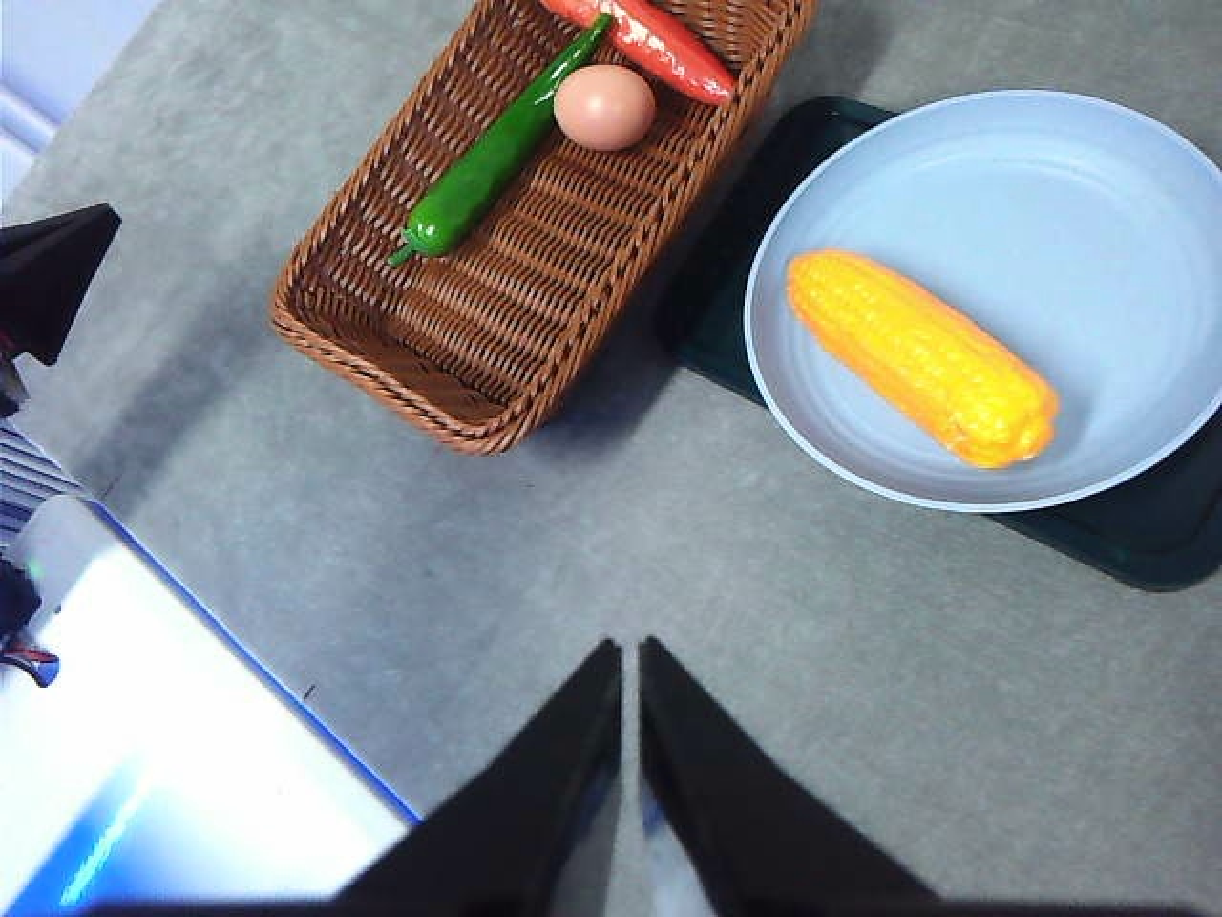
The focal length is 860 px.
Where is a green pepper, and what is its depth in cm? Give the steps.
Location: (472, 182)
Edge pixels: (400, 264), (597, 45)
Apparent span = sqrt((597 - 400)^2 + (264 - 45)^2) = 295 px
True span ≈ 16.4 cm
Depth = focal length * true span / apparent span = 860 * 16.4 / 295 = 47.8 cm
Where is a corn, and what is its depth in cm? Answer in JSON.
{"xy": [951, 377], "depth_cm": 33.1}
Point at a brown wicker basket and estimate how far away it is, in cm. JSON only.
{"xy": [472, 339], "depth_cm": 47.7}
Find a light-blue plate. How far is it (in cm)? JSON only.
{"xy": [1058, 214], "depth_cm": 38.3}
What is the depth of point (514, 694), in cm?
40.6
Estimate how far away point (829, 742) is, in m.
0.349
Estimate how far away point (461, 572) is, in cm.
44.1
